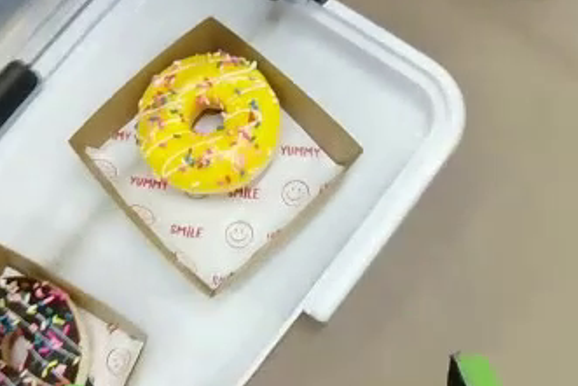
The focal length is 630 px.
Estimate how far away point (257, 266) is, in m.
0.394
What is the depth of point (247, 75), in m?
0.396
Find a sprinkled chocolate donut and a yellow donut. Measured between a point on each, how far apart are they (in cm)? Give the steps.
Sprinkled chocolate donut: at (16, 334), depth ≈ 36.0 cm
Yellow donut: at (219, 163), depth ≈ 38.2 cm
Gap across the image ≈ 16.1 cm
Depth gap = 38.2 - 36.0 = 2.2 cm
Straight-line distance = √(gap across the image² + depth gap²) = √(16.1² + 2.2²) = 16.2 cm
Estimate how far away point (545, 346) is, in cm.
36.8
